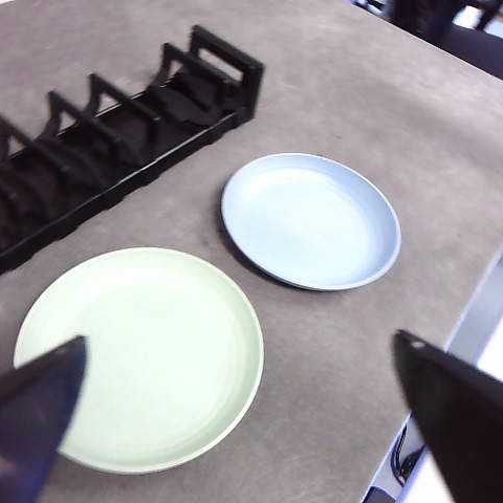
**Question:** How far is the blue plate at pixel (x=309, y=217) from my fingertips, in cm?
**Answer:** 43 centimetres

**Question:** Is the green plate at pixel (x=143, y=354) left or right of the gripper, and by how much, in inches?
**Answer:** 3 inches to the left

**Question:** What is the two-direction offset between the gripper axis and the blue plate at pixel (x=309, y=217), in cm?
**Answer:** 8 centimetres to the right; 8 centimetres down

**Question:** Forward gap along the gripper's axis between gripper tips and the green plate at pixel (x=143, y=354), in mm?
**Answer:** 241 millimetres

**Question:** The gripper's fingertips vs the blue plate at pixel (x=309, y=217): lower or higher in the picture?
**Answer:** lower

